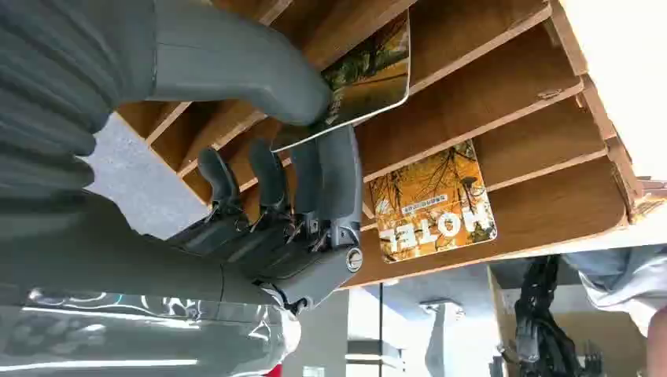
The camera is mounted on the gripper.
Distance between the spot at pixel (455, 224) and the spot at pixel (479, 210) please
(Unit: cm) 1.2 cm
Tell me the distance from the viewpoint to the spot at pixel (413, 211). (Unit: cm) 16.5 cm
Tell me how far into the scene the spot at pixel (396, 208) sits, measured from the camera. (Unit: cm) 17.0 cm
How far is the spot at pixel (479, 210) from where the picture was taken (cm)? 14.8 cm
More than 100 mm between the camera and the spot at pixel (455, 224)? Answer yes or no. Yes
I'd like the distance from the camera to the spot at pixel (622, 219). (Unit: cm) 14.3 cm
